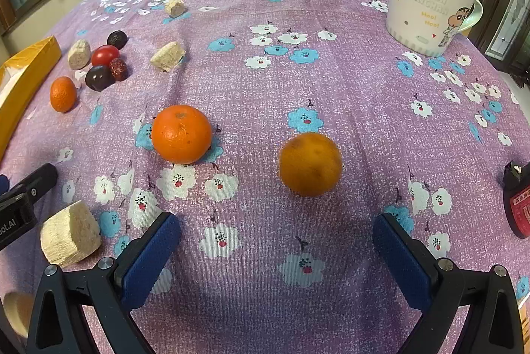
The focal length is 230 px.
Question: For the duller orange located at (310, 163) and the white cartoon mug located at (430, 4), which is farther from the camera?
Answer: The white cartoon mug

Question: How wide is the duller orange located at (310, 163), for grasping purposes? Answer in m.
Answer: 0.031 metres

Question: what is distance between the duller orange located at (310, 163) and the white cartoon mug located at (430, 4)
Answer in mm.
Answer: 202 millimetres

